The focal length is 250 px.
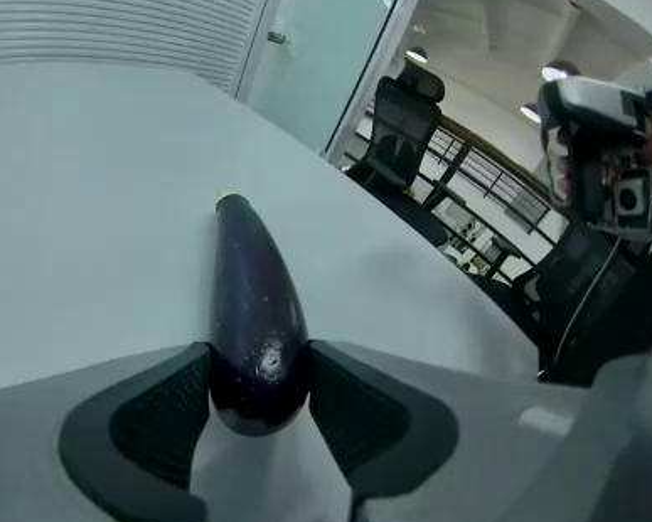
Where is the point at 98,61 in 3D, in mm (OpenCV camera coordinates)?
(-583, -525, 371)

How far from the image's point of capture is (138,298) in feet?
0.43

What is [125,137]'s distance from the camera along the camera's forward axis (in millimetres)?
226

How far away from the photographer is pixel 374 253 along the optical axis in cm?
29.4

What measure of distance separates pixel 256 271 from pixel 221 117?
420 mm

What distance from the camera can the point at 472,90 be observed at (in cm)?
419.4

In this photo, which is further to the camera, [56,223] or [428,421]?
[56,223]

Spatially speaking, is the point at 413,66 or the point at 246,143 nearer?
the point at 246,143

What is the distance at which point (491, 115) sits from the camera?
4252 mm

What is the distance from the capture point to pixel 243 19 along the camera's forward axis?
60.0 centimetres

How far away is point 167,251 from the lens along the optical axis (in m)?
0.17

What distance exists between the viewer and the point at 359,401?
0.252 ft

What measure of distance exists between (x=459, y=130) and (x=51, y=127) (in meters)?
1.89

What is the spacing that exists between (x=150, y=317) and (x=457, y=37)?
19.652ft

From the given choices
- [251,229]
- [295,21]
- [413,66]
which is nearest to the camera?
[251,229]

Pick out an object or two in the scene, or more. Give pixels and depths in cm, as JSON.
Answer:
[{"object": "dark purple eggplant", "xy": [248, 298], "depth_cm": 10.1}, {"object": "black chair", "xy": [403, 130], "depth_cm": 137.0}]

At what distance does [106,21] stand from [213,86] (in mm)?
360

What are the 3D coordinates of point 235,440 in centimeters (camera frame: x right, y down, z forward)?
(-4.1, 9.3, 11.3)
